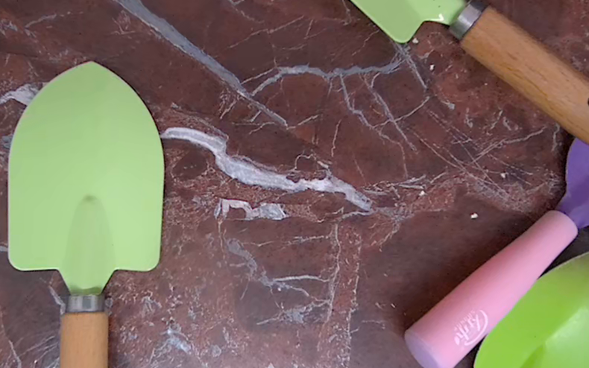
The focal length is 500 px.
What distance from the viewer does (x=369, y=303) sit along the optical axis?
10.52 inches

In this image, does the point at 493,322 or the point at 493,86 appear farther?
the point at 493,86

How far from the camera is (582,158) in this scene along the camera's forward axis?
0.283 metres

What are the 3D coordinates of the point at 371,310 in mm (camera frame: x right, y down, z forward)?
(39, 62, 268)

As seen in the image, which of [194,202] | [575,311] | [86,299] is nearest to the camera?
[86,299]

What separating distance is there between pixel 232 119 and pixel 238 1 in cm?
5.6

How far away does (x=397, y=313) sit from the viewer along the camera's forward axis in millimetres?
270

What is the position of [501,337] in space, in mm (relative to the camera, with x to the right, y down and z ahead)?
(104, 75, 270)

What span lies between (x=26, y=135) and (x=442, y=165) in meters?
0.212

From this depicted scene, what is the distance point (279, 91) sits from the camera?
260mm

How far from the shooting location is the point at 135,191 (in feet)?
0.795

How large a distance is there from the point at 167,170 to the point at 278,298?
84 mm

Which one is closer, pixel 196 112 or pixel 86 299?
pixel 86 299

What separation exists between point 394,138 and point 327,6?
7.2cm

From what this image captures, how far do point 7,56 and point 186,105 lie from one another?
0.091 metres

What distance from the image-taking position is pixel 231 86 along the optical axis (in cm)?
25.5

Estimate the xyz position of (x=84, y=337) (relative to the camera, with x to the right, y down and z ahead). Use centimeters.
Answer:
(-9.8, 6.7, 22.1)

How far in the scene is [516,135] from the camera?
284mm

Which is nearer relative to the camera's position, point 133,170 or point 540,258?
point 133,170

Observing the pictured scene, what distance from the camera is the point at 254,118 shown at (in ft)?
0.844

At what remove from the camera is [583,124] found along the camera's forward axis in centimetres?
25.5

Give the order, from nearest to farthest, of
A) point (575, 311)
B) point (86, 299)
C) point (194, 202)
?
point (86, 299), point (194, 202), point (575, 311)

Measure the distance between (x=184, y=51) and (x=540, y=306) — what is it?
0.218 meters
